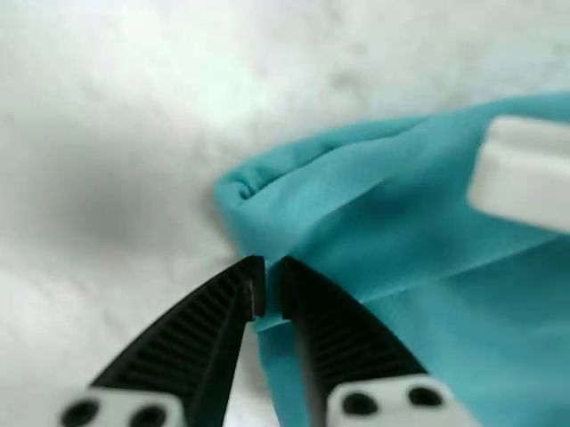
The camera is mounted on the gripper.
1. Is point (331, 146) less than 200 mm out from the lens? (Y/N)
Y
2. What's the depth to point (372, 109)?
about 103 mm
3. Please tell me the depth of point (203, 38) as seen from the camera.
about 94 mm
